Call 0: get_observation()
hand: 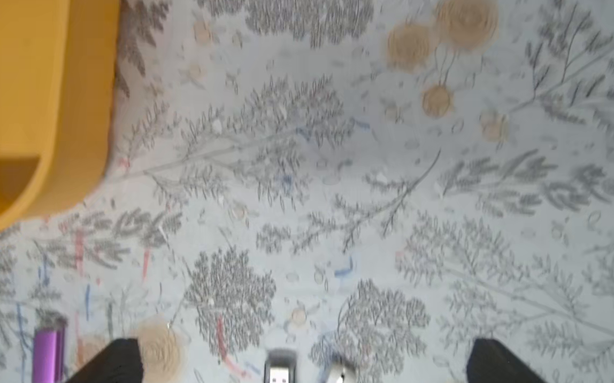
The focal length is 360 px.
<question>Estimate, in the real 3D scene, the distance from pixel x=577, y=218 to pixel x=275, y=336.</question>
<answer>7.7 inches</answer>
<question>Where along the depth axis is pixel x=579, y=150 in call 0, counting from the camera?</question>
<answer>8.7 inches</answer>
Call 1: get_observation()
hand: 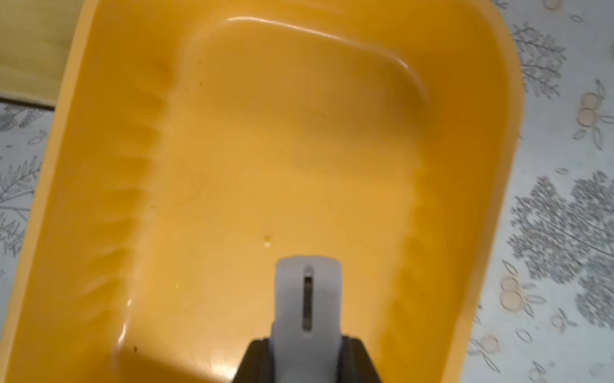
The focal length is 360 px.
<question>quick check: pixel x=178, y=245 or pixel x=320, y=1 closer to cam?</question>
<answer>pixel x=320, y=1</answer>
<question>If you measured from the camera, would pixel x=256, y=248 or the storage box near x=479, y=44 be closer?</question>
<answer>the storage box near x=479, y=44</answer>
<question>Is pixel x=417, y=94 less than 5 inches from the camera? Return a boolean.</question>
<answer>false</answer>
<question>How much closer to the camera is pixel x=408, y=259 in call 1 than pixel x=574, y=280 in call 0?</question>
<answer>1.2 inches</answer>
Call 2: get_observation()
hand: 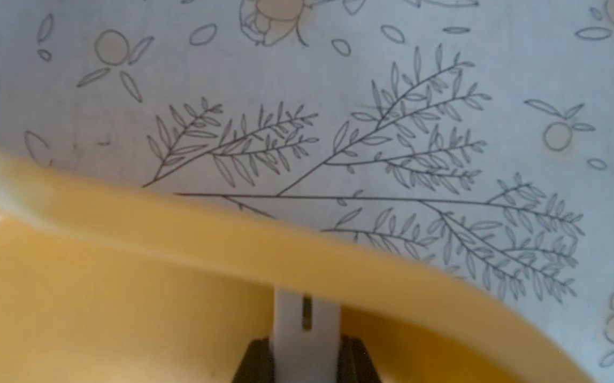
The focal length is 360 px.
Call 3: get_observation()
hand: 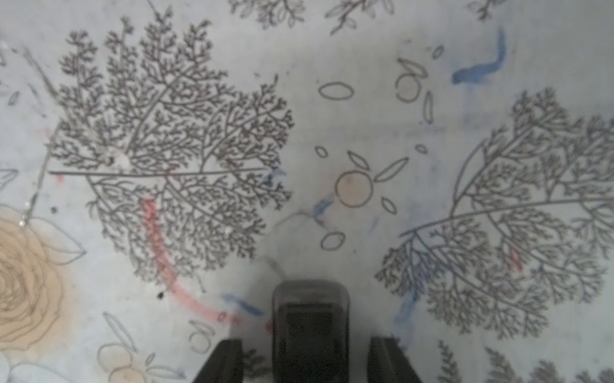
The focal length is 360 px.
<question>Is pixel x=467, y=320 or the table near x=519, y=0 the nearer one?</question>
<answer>the table near x=519, y=0</answer>
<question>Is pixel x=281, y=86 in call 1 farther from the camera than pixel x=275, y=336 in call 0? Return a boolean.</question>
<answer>false</answer>
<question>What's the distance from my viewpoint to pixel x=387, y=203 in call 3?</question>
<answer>3.5 inches</answer>
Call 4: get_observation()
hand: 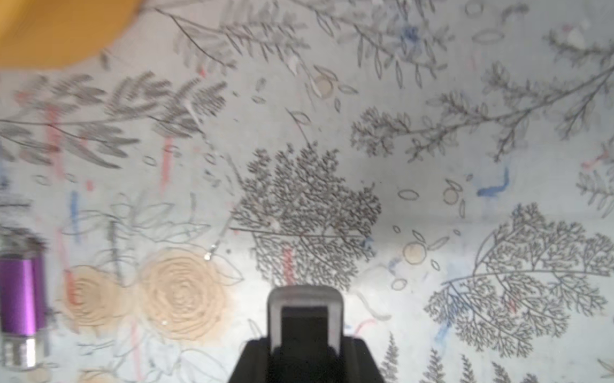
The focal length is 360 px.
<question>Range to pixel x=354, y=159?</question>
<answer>5.6 inches</answer>
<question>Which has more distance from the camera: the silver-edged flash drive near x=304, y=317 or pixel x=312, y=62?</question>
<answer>pixel x=312, y=62</answer>
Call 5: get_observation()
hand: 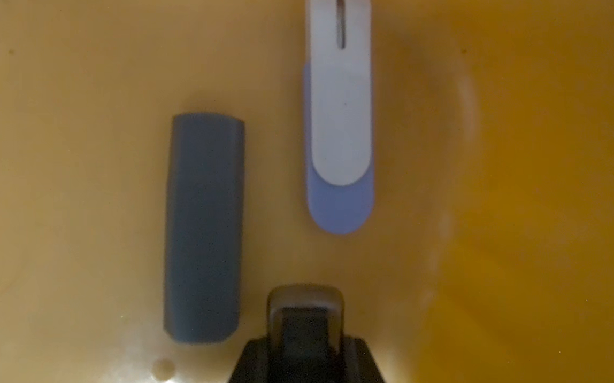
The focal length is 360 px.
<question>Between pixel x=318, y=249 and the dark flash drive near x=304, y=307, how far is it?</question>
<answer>0.9 inches</answer>
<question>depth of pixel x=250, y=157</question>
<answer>3.9 inches</answer>
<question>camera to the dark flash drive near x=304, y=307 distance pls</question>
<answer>3.4 inches</answer>
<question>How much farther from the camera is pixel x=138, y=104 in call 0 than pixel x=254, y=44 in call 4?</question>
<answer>4.4 inches</answer>
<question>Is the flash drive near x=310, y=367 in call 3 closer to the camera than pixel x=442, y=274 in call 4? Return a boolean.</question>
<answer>true</answer>
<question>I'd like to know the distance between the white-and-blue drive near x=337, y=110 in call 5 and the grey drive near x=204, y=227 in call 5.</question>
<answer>1.7 inches</answer>
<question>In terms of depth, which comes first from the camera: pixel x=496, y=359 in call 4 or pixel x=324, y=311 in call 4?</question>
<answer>pixel x=324, y=311 in call 4</answer>
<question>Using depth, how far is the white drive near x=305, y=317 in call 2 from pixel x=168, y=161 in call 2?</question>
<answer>2.1 inches</answer>
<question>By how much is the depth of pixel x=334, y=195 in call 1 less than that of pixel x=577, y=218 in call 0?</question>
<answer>1.1 inches</answer>
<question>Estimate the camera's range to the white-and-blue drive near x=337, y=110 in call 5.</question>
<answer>3.5 inches</answer>
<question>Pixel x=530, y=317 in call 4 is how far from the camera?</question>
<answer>6.0 inches</answer>
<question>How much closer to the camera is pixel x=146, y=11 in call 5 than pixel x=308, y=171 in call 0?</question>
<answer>5.8 inches</answer>
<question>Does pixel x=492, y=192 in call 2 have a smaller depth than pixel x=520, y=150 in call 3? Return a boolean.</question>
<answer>false</answer>
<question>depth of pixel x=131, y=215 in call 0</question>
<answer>9.6 inches</answer>
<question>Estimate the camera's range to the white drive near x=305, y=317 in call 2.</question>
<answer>3.5 inches</answer>
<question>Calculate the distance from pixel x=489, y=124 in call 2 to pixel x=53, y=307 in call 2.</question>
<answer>5.2 inches</answer>
